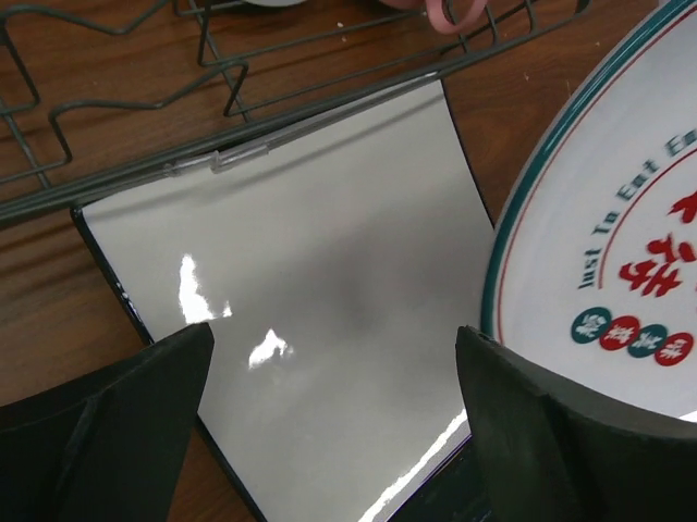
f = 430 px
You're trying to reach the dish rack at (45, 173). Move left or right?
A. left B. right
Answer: A. left
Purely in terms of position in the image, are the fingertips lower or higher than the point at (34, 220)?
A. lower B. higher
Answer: A. lower
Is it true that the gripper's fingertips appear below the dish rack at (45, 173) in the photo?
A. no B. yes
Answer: B. yes
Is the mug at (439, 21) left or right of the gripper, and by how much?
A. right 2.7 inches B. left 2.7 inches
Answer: A. right 2.7 inches
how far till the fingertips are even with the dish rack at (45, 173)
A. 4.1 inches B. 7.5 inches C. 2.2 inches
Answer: A. 4.1 inches
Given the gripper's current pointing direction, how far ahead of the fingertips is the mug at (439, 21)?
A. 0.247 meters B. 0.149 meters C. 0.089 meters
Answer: A. 0.247 meters
